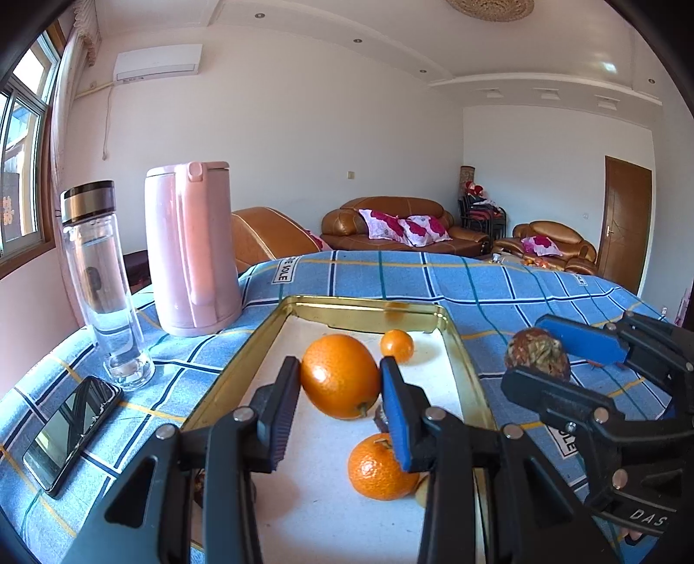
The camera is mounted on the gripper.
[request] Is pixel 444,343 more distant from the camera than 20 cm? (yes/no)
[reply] yes
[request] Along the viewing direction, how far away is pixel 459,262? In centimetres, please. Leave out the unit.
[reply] 43.1
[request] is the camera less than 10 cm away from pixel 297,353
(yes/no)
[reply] no
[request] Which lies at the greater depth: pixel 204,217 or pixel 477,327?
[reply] pixel 477,327
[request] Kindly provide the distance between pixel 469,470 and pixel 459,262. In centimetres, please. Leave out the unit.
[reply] 43.1
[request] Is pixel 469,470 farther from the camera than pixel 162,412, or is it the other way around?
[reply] pixel 162,412
